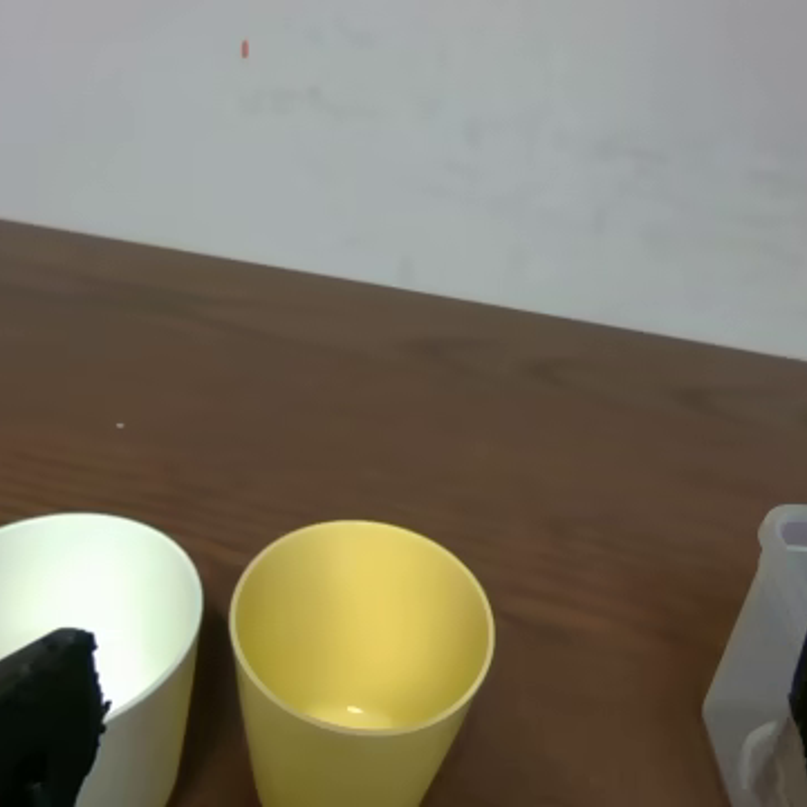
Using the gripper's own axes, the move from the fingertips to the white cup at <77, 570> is 4.4 inches to the left, 2.9 inches down and 4.3 inches forward.
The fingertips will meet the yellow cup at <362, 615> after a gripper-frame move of 0.9 inches to the left, 4.0 inches down and 4.8 inches forward.
